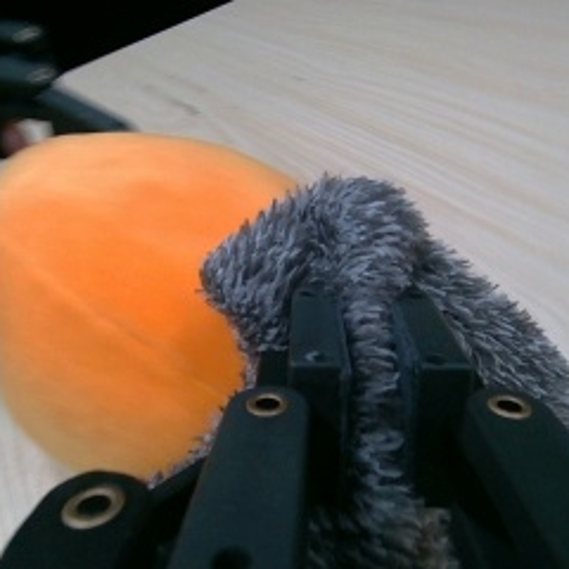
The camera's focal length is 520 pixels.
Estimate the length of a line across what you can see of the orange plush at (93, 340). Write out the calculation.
Real span ~ 8.8 cm
Opposite edges: (62, 461), (147, 136)
Span in the image = sqrt((147 - 62)**2 + (461 - 136)**2) = 336 px
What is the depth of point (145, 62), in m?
0.482
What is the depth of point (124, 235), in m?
0.116
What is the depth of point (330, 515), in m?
0.076
